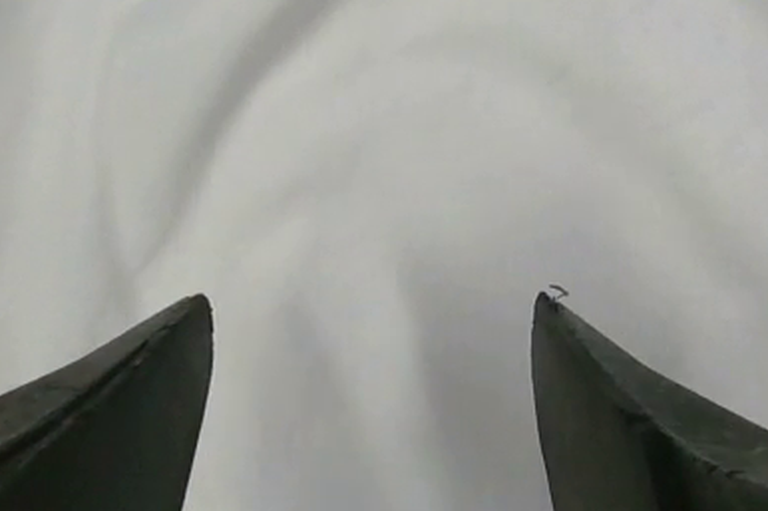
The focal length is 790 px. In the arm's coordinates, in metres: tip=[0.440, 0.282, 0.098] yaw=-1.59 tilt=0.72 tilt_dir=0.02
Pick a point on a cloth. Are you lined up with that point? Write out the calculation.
Cloth: pixel (365, 44)
Going straight down, the gripper lands at: (390, 242)
Offset right in the image ≈ -0.006 m
Offset up in the image ≈ 0.056 m
Image right, in the arm's axes = (cos(yaw), sin(yaw)) = (cos(-1.59), sin(-1.59)) = (-0.019, -1.000)
Image up, in the arm's axes = (-sin(yaw), cos(yaw)) = (1.000, -0.019)
Move = offset right × image right + offset up × image up = -0.006 × (-0.019, -1.000) + 0.056 × (1.000, -0.019) = (0.056, 0.005) m
New position = tip + move = (0.440, 0.282) + (0.056, 0.005) = (0.496, 0.287) m
Length of the move = √(0.056² + 0.005²) = 0.056 m
Lined up (within 0.02 m)? 0.056 ≥ 0.02, so no
